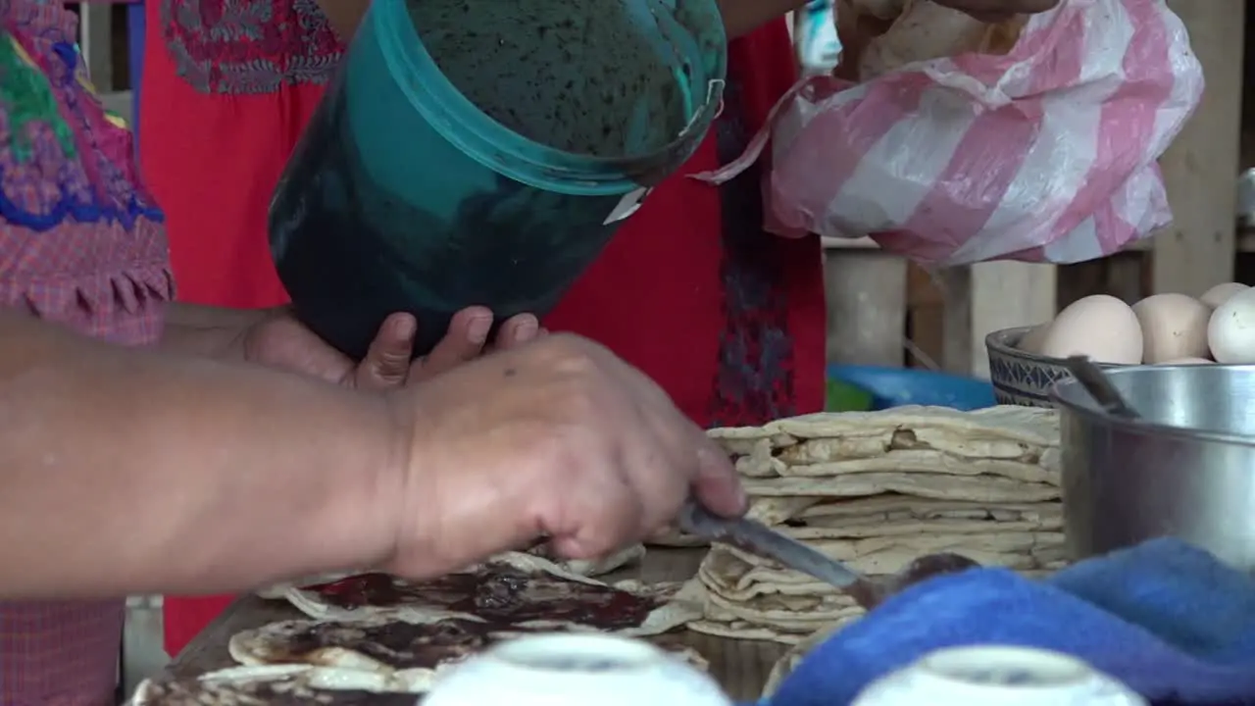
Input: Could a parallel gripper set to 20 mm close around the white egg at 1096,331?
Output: No.
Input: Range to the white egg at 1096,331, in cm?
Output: 120.4 cm.
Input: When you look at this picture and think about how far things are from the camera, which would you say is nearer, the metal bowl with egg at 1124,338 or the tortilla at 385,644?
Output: The tortilla.
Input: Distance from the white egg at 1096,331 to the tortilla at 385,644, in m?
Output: 0.484 m.
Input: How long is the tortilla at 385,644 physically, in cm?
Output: 19.7 cm.
